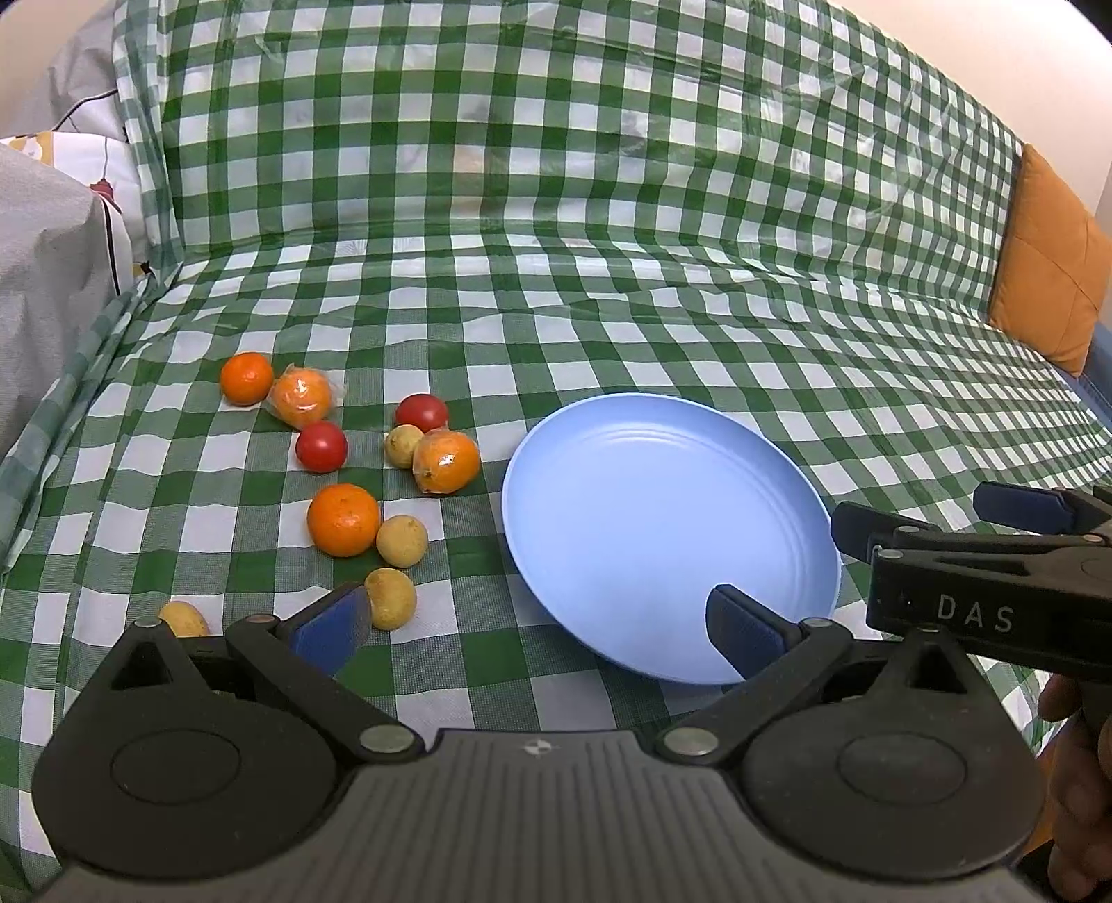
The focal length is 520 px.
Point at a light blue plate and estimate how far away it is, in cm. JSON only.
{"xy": [639, 503], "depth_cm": 30.7}
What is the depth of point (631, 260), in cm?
52.2
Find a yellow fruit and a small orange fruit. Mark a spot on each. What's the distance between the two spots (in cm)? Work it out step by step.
Yellow fruit: at (391, 594), depth: about 22.5 cm
Small orange fruit: at (341, 519), depth: about 24.3 cm
Offset in the image plane: about 4.5 cm
Depth offset = 24.3 - 22.5 = 1.8 cm
Distance = sqrt(offset in the image plane^2 + depth offset^2) = sqrt(4.5^2 + 1.8^2) = 4.8 cm
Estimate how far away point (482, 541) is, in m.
0.277
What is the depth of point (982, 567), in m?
0.092
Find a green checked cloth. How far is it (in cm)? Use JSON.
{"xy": [515, 208], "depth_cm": 53.2}
